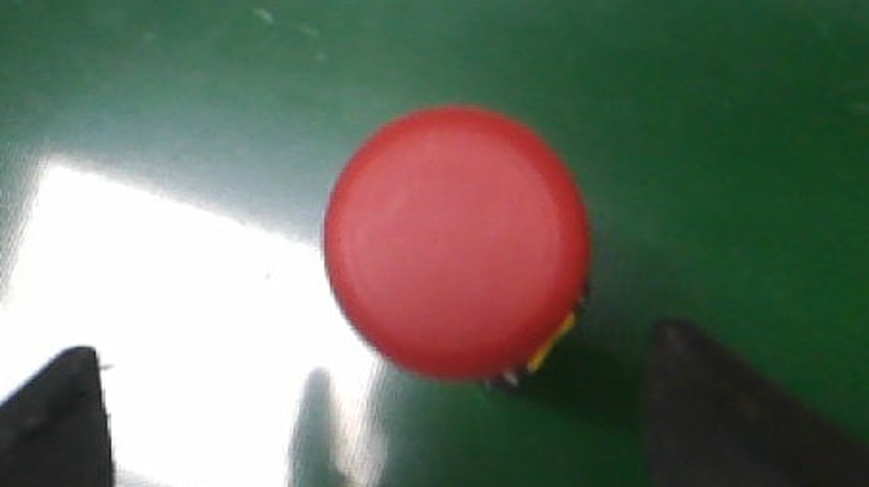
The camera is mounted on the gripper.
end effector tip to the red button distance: 0.03 m
